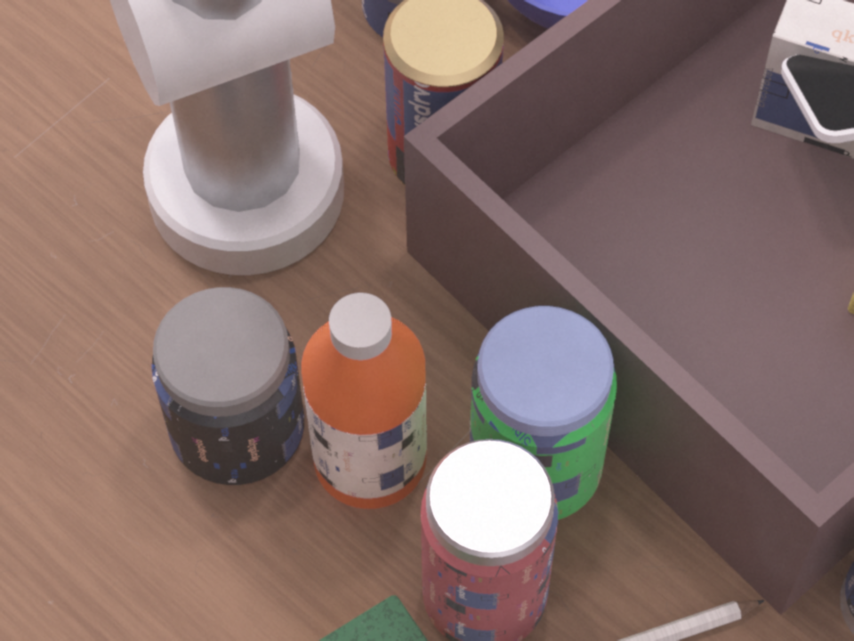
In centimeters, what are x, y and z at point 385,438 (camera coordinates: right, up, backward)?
(-2.1, -6.0, -99.7)

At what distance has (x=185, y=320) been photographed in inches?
39.99

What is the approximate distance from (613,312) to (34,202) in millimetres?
377

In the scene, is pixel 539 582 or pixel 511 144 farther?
pixel 511 144

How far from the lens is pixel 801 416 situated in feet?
3.588

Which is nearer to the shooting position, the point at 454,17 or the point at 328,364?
the point at 328,364

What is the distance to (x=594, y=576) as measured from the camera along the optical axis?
3.451ft

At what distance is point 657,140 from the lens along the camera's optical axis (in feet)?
3.879

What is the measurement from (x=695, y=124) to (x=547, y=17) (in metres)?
0.111

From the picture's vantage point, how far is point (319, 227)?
1133 mm

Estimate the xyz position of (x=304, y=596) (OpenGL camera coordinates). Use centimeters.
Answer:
(-6.5, -14.7, -104.7)

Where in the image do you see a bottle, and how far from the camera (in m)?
(366,404), 0.970 m

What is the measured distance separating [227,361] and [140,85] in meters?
0.272

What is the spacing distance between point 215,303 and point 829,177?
0.387 m

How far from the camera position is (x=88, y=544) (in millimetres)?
1062

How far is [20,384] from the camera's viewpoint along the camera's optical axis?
1.109 metres

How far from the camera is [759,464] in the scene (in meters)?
0.952

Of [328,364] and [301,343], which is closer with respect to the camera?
[328,364]
